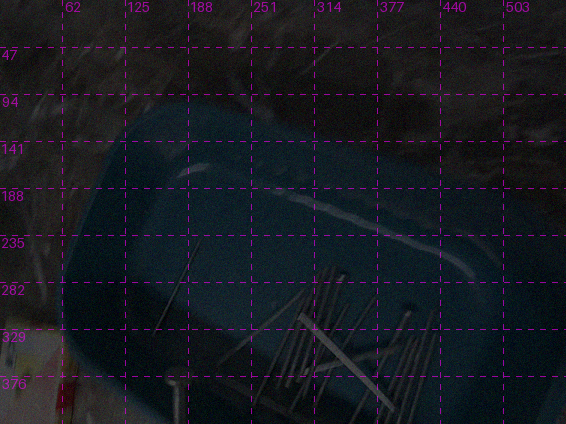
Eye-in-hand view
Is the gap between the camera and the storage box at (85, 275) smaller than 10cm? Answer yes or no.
no
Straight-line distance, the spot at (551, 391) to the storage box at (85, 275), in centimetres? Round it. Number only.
24
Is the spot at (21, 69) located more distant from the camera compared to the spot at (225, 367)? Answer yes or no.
yes
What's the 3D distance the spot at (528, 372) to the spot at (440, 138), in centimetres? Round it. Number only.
13
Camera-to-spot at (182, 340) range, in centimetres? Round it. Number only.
26
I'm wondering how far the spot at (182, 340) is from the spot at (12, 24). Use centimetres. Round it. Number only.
35
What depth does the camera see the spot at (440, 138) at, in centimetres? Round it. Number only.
27
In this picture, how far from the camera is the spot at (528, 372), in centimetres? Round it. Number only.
20
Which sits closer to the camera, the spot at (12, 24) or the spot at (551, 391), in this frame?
spot at (551, 391)
